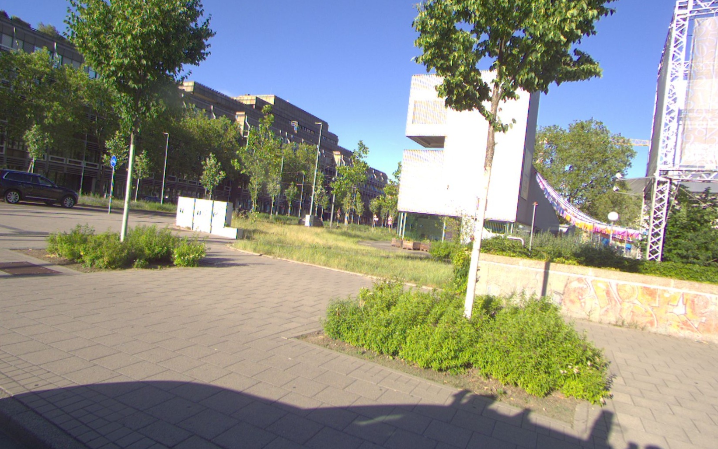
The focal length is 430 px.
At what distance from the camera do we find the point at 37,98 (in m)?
49.9

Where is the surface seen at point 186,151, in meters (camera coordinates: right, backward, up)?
(-27.18, -67.83, 11.05)

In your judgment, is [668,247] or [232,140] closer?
[668,247]

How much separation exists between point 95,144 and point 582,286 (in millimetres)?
74602

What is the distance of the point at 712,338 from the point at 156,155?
6681cm

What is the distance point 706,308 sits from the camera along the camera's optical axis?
710 centimetres

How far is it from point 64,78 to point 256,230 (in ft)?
158

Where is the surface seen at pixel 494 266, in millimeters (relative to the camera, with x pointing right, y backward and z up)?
(2768, -8797, -827)

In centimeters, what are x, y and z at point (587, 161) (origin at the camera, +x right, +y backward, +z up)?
(3388, -6410, 893)

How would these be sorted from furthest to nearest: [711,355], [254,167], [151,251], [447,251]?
1. [254,167]
2. [447,251]
3. [151,251]
4. [711,355]

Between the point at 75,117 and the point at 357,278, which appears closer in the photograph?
the point at 357,278

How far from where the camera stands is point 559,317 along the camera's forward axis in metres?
5.23

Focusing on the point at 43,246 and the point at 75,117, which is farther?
the point at 75,117

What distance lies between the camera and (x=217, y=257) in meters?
10.5

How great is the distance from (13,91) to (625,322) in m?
71.5

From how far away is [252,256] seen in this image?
38.1 feet

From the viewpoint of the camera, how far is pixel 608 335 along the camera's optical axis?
269 inches

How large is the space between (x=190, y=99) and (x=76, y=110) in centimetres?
6408

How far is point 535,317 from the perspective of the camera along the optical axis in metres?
5.23

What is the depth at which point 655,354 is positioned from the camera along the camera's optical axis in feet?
19.3

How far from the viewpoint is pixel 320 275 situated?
372 inches

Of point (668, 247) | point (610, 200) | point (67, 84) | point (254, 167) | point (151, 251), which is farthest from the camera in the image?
point (610, 200)

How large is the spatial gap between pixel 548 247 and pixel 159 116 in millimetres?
12404
